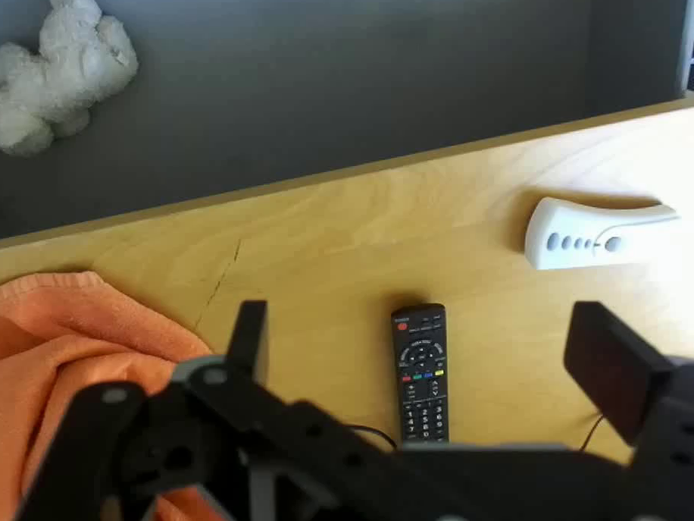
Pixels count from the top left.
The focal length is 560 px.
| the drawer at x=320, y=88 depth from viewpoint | 64.6 cm |
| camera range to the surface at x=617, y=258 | 48.7 cm |
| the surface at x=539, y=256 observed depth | 48.5 cm |
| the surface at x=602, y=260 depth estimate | 48.7 cm |
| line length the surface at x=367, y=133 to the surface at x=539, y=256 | 28.3 cm |
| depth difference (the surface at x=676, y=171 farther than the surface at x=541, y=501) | 40.8 cm |
